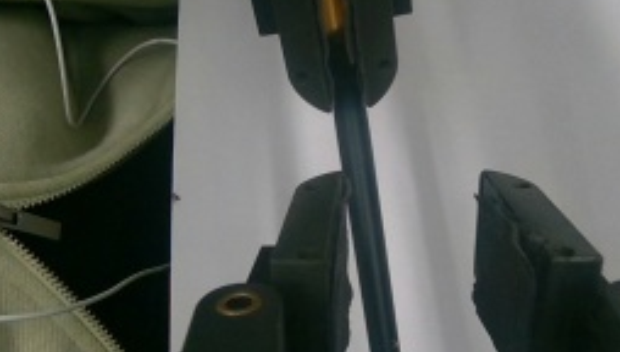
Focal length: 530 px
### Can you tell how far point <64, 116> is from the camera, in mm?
about 262 mm

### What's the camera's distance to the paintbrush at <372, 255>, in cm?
about 10.7 cm

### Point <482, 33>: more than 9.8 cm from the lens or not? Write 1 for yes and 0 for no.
1

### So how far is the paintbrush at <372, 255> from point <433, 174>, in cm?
about 8.6 cm

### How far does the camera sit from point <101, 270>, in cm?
about 23.2 cm

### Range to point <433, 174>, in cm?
about 18.5 cm

